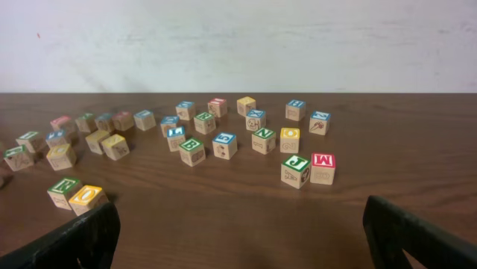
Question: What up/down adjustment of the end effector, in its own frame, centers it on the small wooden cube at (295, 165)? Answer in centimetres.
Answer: 10.2 cm down

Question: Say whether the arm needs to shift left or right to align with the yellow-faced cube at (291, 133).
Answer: Right

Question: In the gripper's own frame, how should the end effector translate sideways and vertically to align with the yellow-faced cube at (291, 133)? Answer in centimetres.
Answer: 8.7 cm right, 9.2 cm down

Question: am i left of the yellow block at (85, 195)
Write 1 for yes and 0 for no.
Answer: 0

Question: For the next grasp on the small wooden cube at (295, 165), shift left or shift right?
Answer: Right

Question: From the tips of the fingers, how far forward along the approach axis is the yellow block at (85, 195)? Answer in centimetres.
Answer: 17.3 cm

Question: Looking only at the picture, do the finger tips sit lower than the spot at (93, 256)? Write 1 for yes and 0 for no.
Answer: 0

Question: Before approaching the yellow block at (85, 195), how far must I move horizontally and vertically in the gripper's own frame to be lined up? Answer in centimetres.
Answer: 19.4 cm left, 12.8 cm down

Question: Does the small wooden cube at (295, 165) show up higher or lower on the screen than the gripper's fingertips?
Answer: Higher

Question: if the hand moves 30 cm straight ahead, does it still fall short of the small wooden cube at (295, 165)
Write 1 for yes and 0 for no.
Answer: 0

